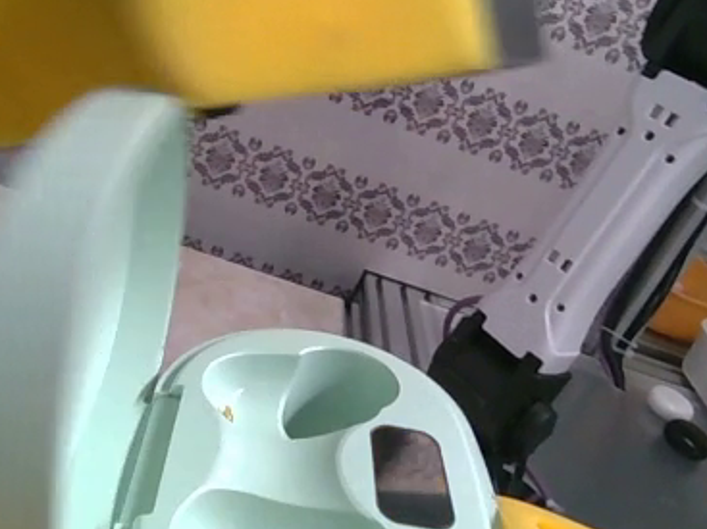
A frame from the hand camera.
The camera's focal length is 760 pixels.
- Hey, which is nearer the camera, the spot at pixel x=644, y=454 or the spot at pixel x=357, y=403?
= spot at pixel x=357, y=403
- In this photo, does the spot at pixel x=216, y=147 lie less than 200 cm from the point the shot was taken from?
= yep
- The spot at pixel x=345, y=372 vs the spot at pixel x=311, y=162, which is nearer the lens?
= spot at pixel x=345, y=372
- Using depth, how far is the spot at pixel x=345, y=372 from the spot at pixel x=311, y=162 in cm?
= 69.5
- How far away does the spot at pixel x=365, y=27 sit from the point where this was shot in cm?
= 8.2
- What's the range from the camera to the spot at pixel x=178, y=499 in cm?
= 8.1
